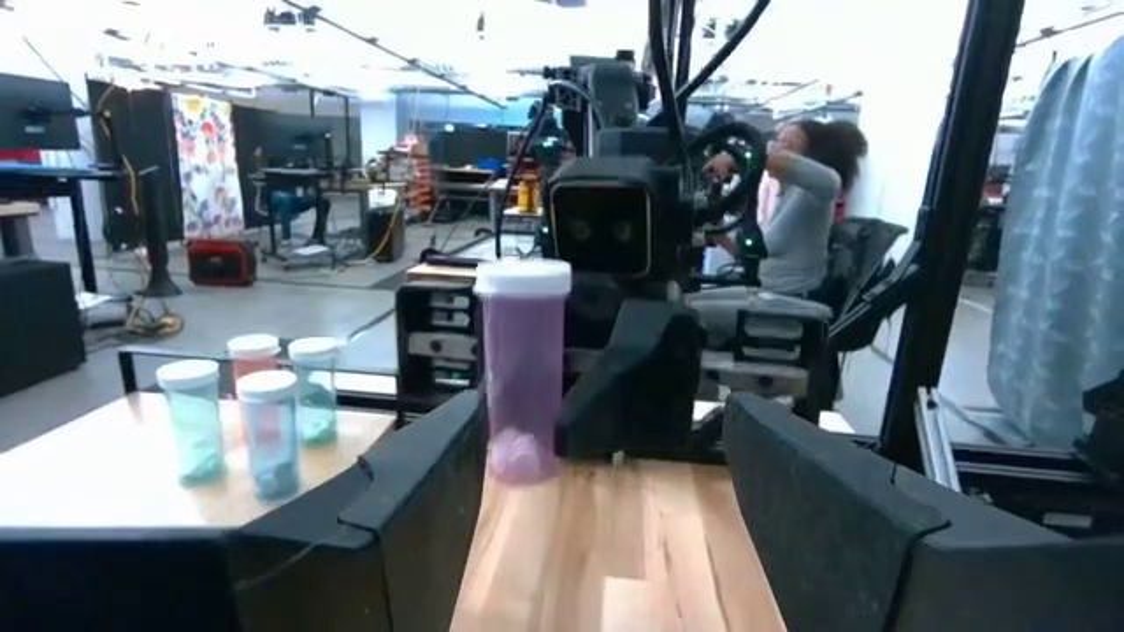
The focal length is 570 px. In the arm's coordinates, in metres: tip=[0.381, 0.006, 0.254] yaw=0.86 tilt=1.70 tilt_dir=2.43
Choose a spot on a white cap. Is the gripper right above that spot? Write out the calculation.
White cap: pixel (188, 374)
Going straight down, the gripper lands: below the image
Error right in the image ≈ -0.203 m
Error up in the image ≈ 0.175 m
Image right, in the arm's axes = (cos(yaw), sin(yaw)) = (cos(0.86), sin(0.86)) = (0.652, 0.758)
Image up, in the arm's axes = (-sin(yaw), cos(yaw)) = (-0.758, 0.652)
Move = error right × image right + error up × image up = -0.203 × (0.652, 0.758) + 0.175 × (-0.758, 0.652) = (-0.265, -0.040) m
New position = tip + move = (0.381, 0.006) + (-0.265, -0.040) = (0.116, -0.034) m
Distance to move = √((-0.265)² + (-0.040)²) = 0.268 m
Lined up (within 0.02 m)? 0.268 ≥ 0.02, so no
